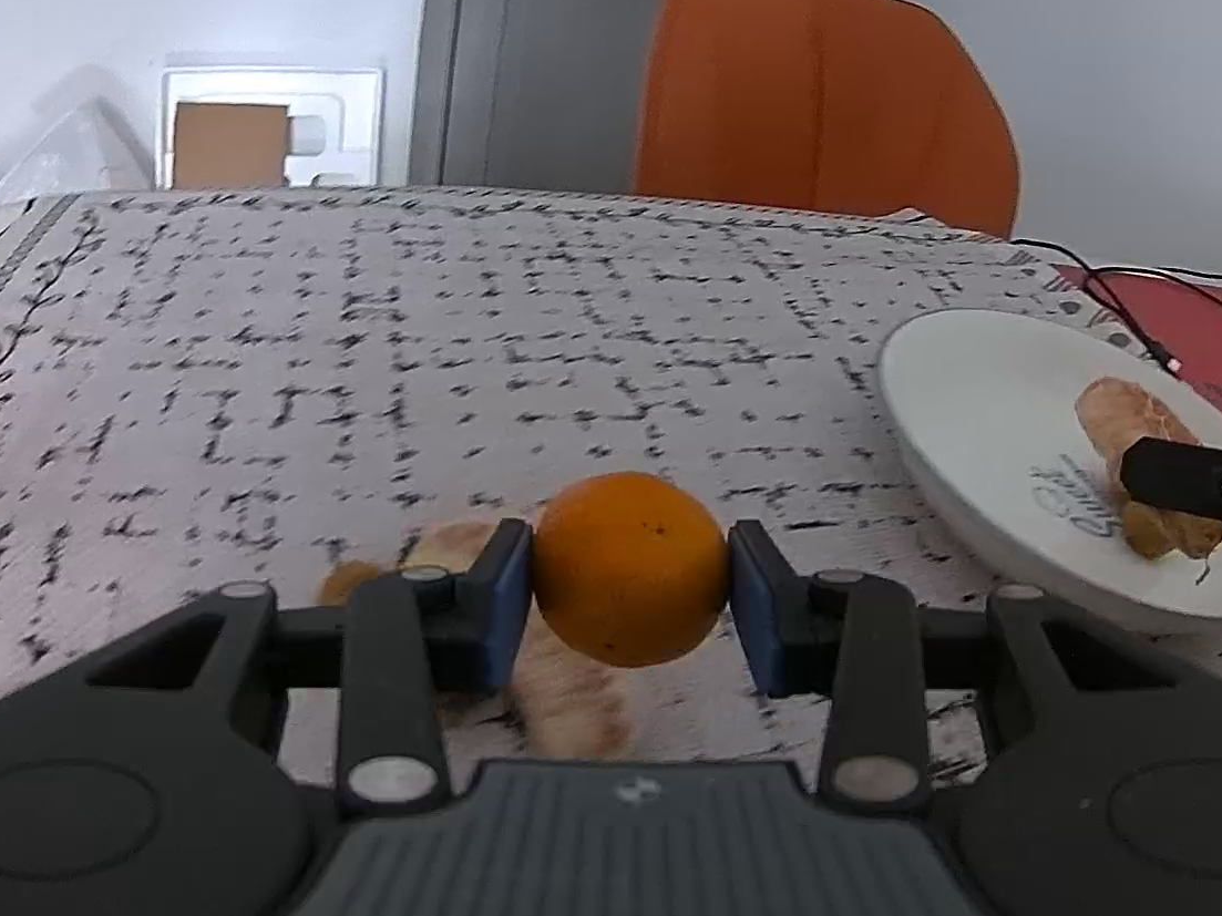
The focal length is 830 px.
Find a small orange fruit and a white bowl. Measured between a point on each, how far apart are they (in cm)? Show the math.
Small orange fruit: at (628, 555), depth ≈ 13.3 cm
White bowl: at (978, 390), depth ≈ 35.2 cm
Gap across the image ≈ 15.7 cm
Depth gap = 35.2 − 13.3 = 21.9 cm
Straight-line distance = √(gap across the image² + depth gap²) = √(15.7² + 21.9²) = 26.9 cm
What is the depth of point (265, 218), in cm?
42.1
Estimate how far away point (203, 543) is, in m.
0.216
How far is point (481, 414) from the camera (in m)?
0.297
